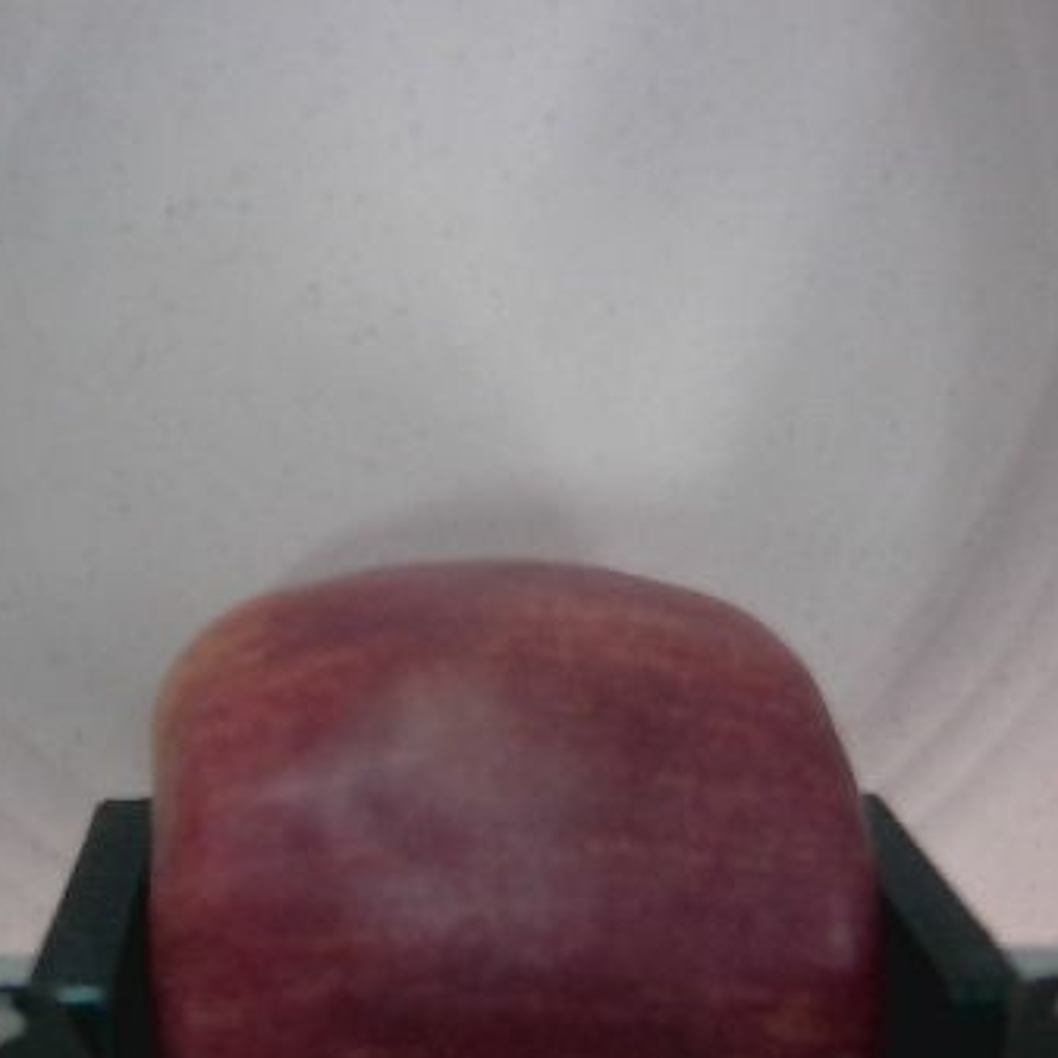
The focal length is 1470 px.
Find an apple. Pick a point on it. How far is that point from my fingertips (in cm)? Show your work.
Where the fingertips would meet: pixel (489, 872), depth ≈ 15.9 cm
Apple: pixel (516, 946), depth ≈ 11.9 cm
Ahead = object depth − fingertip depth = 11.9 − 15.9 = -4.0 cm
Right of the fingertips ≈ -0.1 cm
Down from the fingertips ≈ -0.4 cm
Total distance = √(ahead² + right² + down²) = √((-4.0)² + (-0.1)² + (-0.4)²) = 4.0 cm
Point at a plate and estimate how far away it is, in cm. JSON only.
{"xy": [67, 208], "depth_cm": 16.3}
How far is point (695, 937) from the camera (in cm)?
12.2
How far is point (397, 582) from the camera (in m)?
0.14
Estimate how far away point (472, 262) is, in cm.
16.9
